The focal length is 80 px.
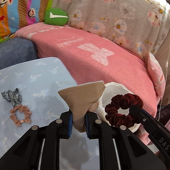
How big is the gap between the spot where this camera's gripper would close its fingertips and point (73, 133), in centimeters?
12.6

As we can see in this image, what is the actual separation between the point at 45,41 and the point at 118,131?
601 mm

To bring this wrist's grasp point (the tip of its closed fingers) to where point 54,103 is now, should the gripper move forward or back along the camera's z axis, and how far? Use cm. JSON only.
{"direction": "forward", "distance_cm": 11.2}

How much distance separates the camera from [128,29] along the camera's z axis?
2.079ft

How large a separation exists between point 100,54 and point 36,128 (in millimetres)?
509

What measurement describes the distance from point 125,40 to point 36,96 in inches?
39.04

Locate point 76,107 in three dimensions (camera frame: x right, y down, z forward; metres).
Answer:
(-0.011, 0.028, 0.096)

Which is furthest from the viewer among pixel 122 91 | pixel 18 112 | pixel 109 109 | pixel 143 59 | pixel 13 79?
pixel 143 59

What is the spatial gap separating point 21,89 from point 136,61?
0.885 meters

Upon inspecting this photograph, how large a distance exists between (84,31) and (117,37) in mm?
400

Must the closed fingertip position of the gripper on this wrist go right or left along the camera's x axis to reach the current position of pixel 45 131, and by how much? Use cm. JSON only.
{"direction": "left", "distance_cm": 3.0}

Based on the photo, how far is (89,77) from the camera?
0.439 metres

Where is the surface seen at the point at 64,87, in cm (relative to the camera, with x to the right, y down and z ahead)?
(-7.6, 0.9, 29.6)

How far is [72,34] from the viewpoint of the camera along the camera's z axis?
0.639 metres

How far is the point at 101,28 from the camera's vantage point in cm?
78.5

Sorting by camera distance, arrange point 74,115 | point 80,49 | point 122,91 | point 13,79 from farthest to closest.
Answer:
point 80,49 → point 122,91 → point 13,79 → point 74,115

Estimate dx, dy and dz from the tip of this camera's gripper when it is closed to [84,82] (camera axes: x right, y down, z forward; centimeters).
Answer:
(0.8, -5.2, 33.8)

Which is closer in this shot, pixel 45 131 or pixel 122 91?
pixel 45 131

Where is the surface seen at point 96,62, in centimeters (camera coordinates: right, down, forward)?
(6.3, -11.5, 40.2)

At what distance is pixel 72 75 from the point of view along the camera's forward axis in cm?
48.8

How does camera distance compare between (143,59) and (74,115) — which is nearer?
(74,115)

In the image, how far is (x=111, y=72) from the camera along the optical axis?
392 mm

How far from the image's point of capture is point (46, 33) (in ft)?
1.684

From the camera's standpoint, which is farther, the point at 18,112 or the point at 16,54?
the point at 16,54

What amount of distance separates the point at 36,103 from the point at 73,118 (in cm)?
18.9

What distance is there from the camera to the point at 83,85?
0.348 ft

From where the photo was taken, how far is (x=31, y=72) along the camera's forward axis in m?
0.291
